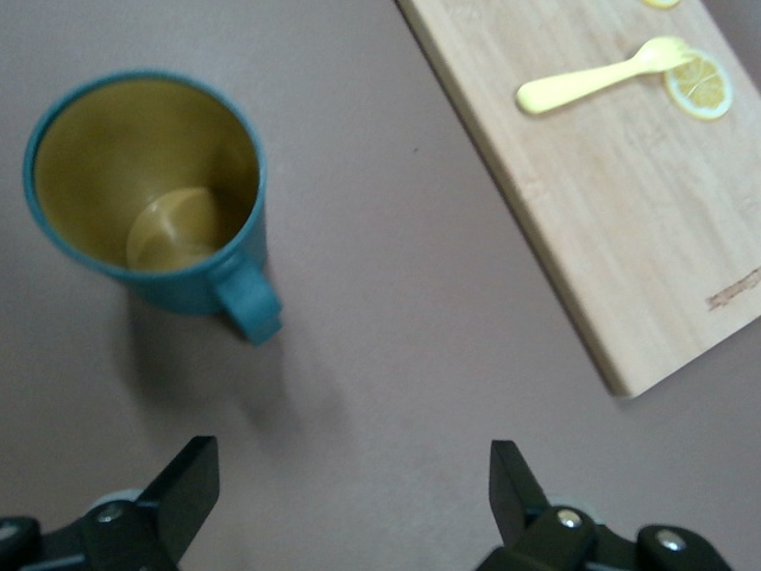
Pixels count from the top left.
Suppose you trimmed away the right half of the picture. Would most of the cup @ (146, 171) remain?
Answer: yes
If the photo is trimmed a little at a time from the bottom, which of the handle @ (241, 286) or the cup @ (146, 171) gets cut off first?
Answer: the handle
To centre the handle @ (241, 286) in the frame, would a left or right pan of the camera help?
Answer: left
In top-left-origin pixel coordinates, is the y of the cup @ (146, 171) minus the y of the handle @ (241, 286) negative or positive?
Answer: negative
